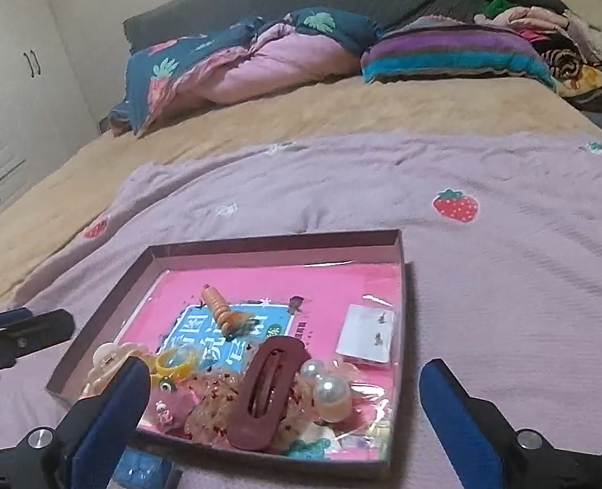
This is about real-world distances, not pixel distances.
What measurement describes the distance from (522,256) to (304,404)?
256 mm

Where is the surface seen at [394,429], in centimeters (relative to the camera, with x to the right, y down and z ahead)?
(6.1, 11.5, 20.4)

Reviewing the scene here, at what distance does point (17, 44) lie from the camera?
67.51 inches

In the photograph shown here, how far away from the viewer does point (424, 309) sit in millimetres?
301

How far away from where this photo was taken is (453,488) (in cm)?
17.2

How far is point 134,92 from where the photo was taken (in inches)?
49.26

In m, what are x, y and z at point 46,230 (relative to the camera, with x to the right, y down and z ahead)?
(-0.620, -0.042, 0.736)

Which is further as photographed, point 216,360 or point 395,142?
point 395,142

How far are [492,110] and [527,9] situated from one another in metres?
0.95

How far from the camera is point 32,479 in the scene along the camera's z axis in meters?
0.05

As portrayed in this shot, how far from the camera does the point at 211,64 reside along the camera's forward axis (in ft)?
3.78

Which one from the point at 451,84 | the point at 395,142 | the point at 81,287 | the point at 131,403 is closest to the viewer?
the point at 131,403

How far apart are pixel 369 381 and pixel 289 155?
0.47m

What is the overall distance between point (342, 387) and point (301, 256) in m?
0.18

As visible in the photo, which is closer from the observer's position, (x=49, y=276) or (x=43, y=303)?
(x=43, y=303)

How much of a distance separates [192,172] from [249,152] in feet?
0.38

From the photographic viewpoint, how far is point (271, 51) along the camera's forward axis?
1194 mm

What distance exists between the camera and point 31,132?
1968 mm

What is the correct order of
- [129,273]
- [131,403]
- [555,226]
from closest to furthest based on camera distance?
[131,403]
[555,226]
[129,273]

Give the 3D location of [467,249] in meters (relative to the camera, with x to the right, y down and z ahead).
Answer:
(0.171, 0.004, 0.346)

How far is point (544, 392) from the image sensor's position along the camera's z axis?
0.664 ft

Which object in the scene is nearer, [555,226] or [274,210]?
[555,226]

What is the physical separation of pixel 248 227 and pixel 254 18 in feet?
4.07
